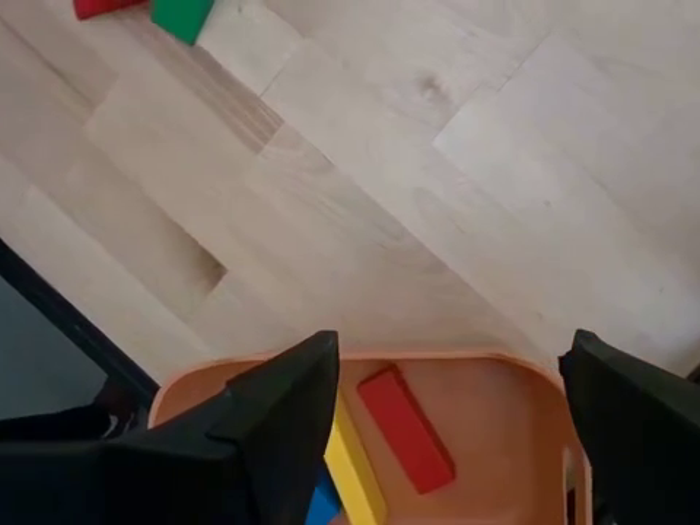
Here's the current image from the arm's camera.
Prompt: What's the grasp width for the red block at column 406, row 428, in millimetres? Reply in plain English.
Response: For the red block at column 406, row 428, the width is 28 millimetres.

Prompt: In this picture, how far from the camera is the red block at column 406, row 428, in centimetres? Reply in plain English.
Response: The red block at column 406, row 428 sits 27.9 centimetres from the camera.

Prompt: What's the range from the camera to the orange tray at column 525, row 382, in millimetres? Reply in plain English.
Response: Along the camera's viewing axis, the orange tray at column 525, row 382 is 282 millimetres out.

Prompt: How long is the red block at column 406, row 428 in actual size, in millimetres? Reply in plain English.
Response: Along its longest axis, the red block at column 406, row 428 measures 79 millimetres.

